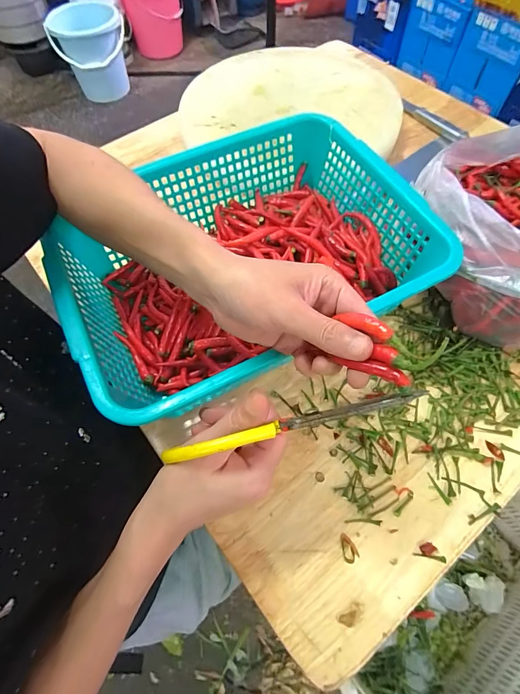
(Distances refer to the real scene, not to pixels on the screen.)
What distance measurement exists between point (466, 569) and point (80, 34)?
8.540ft

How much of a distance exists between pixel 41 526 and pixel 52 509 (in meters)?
0.02

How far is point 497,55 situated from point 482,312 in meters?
1.19

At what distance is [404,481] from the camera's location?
1.243 feet

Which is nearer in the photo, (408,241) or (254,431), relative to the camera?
(254,431)

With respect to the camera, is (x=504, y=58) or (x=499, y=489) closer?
(x=499, y=489)

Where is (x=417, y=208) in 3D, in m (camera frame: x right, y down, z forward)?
(0.170, -0.149, 0.398)

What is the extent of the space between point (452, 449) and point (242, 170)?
0.42 meters

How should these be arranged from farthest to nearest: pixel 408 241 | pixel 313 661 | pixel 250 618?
1. pixel 250 618
2. pixel 408 241
3. pixel 313 661

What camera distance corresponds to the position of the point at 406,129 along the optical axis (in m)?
0.66

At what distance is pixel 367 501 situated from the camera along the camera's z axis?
0.37 m

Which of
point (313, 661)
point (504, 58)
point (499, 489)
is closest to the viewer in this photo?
point (313, 661)

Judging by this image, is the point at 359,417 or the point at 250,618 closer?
the point at 359,417

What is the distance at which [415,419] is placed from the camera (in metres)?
0.41

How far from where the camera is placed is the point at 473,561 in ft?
2.99

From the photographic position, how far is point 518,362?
435 millimetres

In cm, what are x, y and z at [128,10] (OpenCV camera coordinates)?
(-72.6, -185.9, 203.8)

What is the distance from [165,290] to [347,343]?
10.32 inches

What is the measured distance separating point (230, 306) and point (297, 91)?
0.59 metres

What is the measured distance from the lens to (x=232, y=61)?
2.292 ft

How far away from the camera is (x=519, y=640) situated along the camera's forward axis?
818mm

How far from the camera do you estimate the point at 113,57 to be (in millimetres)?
1850

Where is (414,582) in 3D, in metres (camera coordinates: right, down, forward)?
(0.142, 0.215, 0.338)
